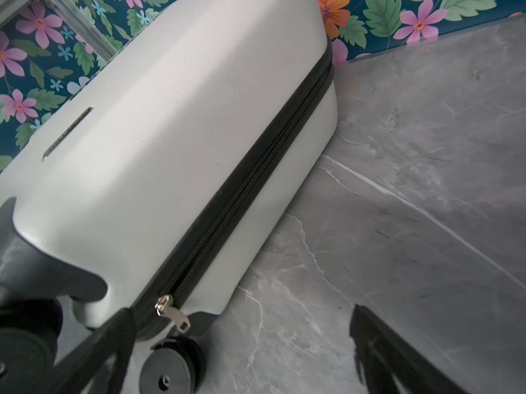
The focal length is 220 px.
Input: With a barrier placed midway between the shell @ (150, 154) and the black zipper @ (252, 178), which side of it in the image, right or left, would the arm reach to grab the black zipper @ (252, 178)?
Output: Right
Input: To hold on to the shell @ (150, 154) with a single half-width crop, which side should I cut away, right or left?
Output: Right
